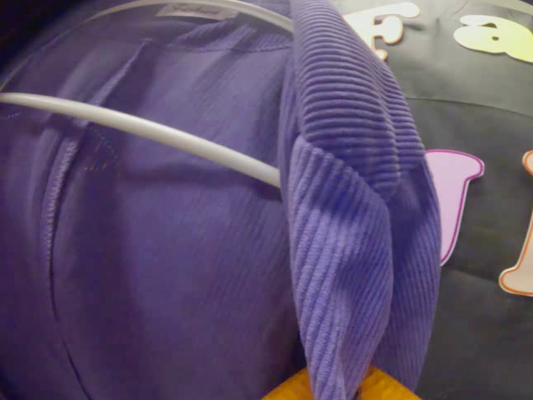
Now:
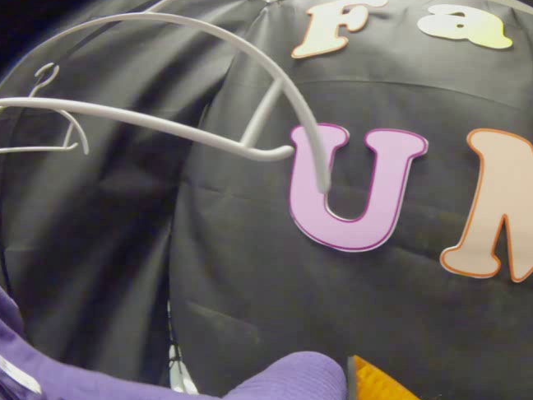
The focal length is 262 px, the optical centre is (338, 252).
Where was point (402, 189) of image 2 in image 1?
[460, 212]
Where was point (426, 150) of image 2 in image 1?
[482, 172]
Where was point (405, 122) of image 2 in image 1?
[458, 142]
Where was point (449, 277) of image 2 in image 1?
[505, 297]
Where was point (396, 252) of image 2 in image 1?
[454, 274]
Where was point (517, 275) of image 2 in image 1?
out of view
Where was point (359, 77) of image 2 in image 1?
[407, 94]
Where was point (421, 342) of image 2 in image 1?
[477, 359]
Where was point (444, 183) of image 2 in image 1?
[501, 205]
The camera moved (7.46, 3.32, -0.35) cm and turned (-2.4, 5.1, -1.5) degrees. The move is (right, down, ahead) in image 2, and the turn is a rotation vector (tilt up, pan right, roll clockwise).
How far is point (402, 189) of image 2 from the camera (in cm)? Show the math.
Match in image 1: (460, 212)
Lens distortion: too large to triangulate
Estimated depth ≈ 48.1 cm
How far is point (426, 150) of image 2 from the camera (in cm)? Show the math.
Match in image 1: (482, 172)
Lens distortion: too large to triangulate
Estimated depth ≈ 44.4 cm
